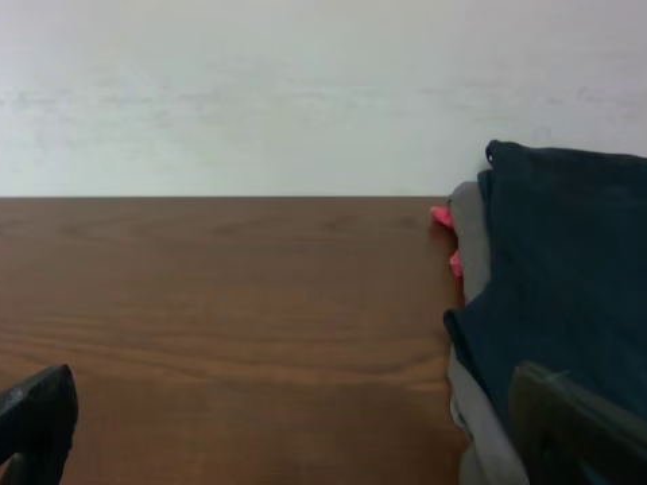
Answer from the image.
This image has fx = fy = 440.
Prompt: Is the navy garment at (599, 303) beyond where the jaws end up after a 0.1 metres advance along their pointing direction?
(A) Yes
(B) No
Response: A

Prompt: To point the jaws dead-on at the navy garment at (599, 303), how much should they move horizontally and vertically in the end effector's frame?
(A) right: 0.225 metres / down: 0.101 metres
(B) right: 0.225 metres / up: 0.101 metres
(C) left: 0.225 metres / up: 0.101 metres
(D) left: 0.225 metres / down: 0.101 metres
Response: A

